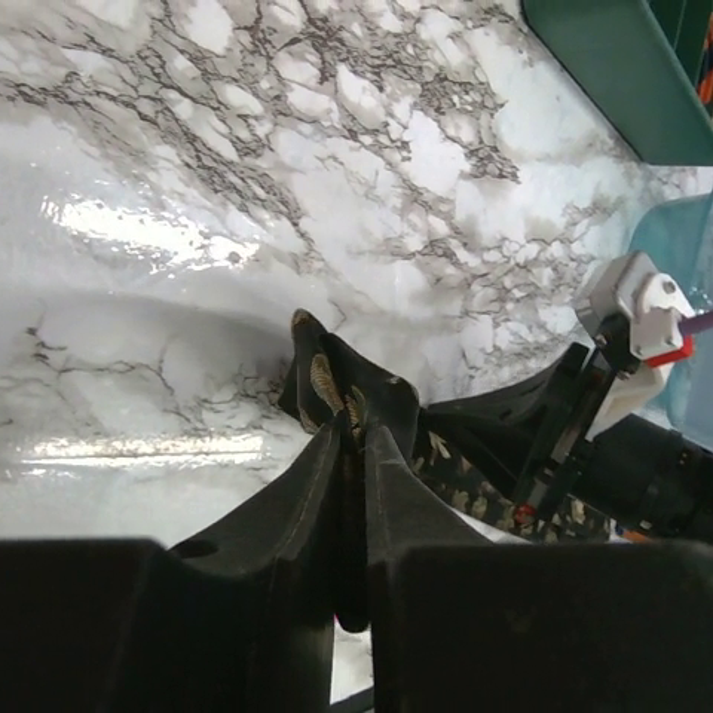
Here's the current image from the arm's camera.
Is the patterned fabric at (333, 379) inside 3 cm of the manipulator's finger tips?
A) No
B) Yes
B
